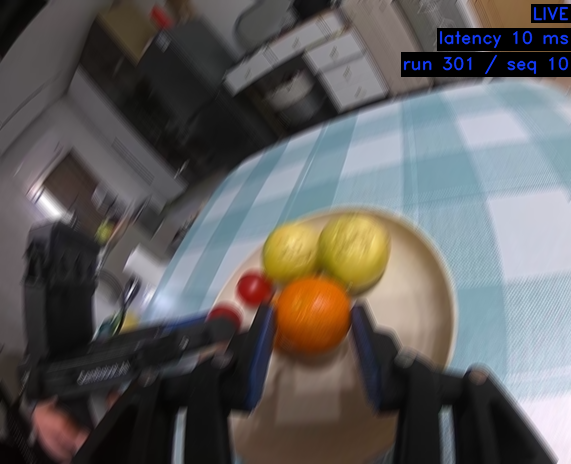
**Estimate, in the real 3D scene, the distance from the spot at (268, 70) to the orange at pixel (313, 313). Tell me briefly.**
~170.6 cm

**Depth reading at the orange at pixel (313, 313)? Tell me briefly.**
About 11.0 cm.

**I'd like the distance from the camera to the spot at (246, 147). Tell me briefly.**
Somewhere near 198.4 cm.

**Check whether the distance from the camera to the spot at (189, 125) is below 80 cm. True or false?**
False.

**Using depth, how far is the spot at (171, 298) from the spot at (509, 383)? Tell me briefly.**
Around 41.0 cm.

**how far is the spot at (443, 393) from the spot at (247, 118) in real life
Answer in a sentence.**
I'd say 204.5 cm.

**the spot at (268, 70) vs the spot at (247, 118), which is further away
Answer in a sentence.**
The spot at (247, 118) is further away.

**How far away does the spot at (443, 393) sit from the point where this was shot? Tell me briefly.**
Approximately 5.6 cm.

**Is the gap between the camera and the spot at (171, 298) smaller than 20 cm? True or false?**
False.

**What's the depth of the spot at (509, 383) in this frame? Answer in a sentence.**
It's roughly 7.0 cm from the lens.

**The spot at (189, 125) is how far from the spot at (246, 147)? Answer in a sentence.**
The distance is about 59.1 cm.

